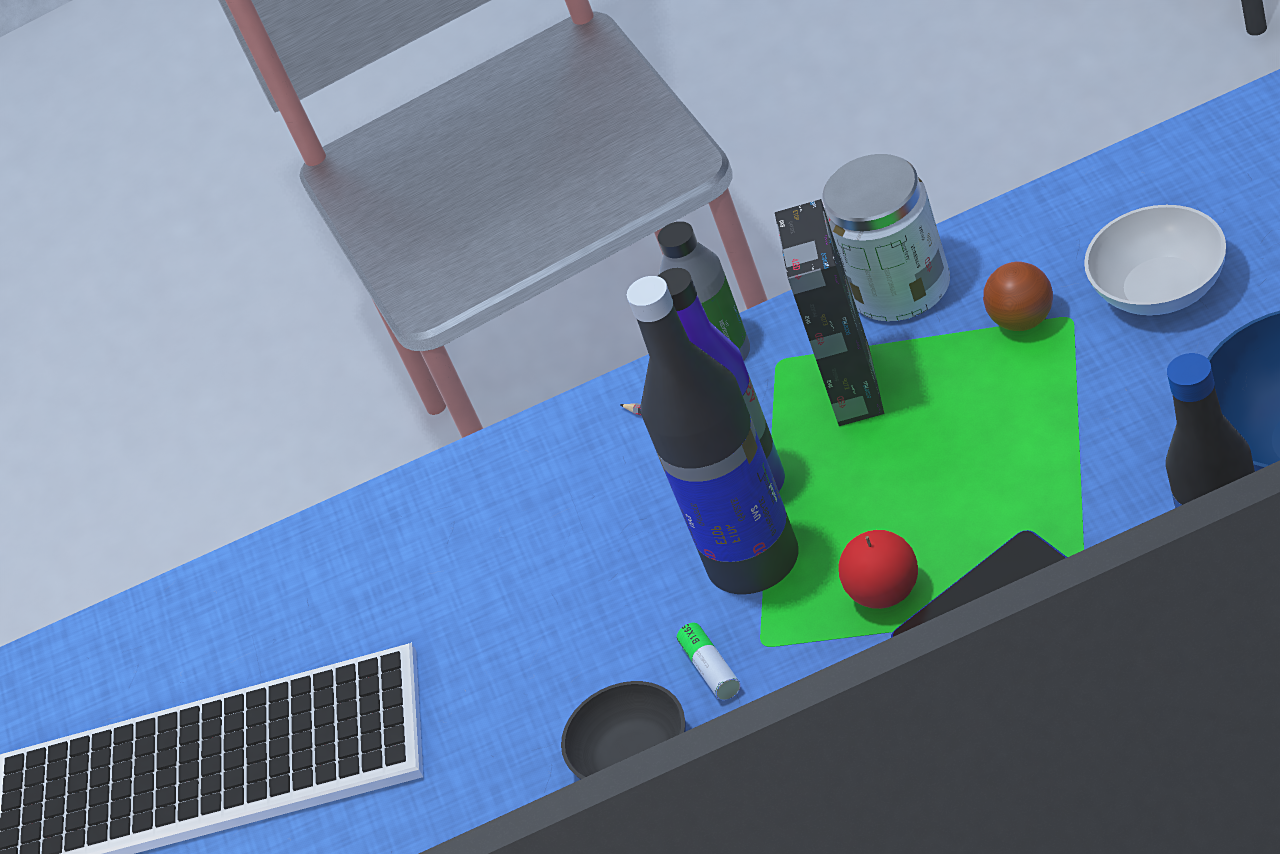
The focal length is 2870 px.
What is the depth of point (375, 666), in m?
2.29
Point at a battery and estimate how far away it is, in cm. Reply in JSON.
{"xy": [708, 661], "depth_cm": 218.7}
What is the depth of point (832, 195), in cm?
235.5
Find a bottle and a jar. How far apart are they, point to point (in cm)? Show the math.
Bottle: at (710, 452), depth ≈ 213.5 cm
Jar: at (886, 237), depth ≈ 233.4 cm
Offset in the image plane ≈ 22.7 cm
Depth offset = 233.4 - 213.5 = 19.9 cm
Straight-line distance = √(offset in the image plane² + depth offset²) = √(22.7² + 19.9²) = 30.2 cm
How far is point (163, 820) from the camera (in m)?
2.24
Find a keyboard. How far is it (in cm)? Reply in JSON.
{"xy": [217, 761], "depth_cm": 226.5}
